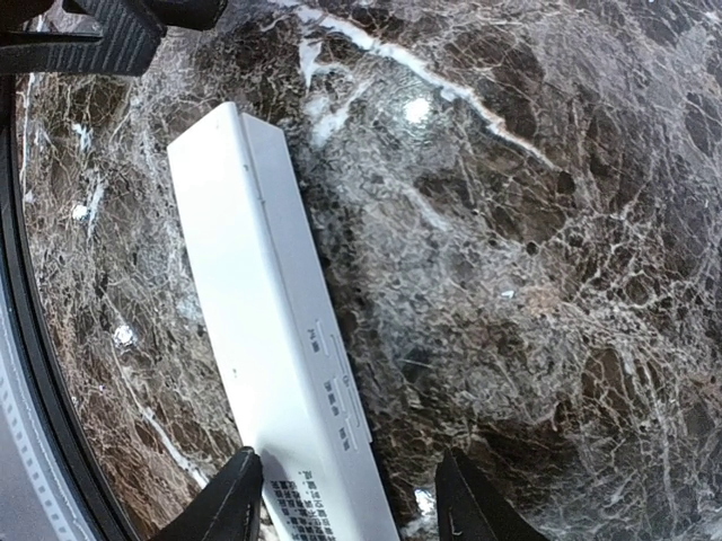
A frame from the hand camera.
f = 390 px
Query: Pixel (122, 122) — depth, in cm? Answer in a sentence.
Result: Looking through the camera, pixel (122, 122) is about 15.3 centimetres away.
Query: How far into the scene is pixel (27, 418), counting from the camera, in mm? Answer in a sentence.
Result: Pixel (27, 418) is at a depth of 187 millimetres.
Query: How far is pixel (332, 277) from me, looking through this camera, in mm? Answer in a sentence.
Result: The camera is separated from pixel (332, 277) by 115 millimetres.
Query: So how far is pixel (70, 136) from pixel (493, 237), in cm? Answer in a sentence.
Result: The distance from pixel (70, 136) to pixel (493, 237) is 22.2 centimetres.
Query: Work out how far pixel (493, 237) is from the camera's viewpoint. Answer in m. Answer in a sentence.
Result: Relative to the camera, pixel (493, 237) sits at a depth of 0.100 metres.
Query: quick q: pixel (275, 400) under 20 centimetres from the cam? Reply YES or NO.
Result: YES
